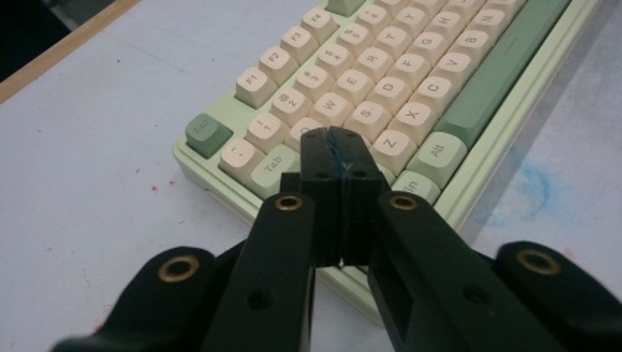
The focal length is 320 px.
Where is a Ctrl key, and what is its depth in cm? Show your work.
Location: (209, 134)
Opposite edges: (194, 150), (216, 121)
Span in the image = sqrt((216 - 194)^2 + (150 - 121)^2) = 36 px
Actual span: about 1.9 cm
Distance from the camera = focal length * actual span / span in the image = 320 * 1.9 / 36 = 16.9 cm
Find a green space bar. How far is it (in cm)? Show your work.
Location: (470, 113)
Opposite edges: (489, 56), (518, 77)
Span in the image = sqrt((518 - 489)^2 + (77 - 56)^2) = 36 px
Actual span: about 1.7 cm
Distance from the camera = focal length * actual span / span in the image = 320 * 1.7 / 36 = 15.1 cm
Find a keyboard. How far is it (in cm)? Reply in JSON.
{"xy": [420, 72], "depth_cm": 16.0}
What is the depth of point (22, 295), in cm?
17.9
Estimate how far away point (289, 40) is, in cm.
18.2
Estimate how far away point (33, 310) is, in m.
0.17
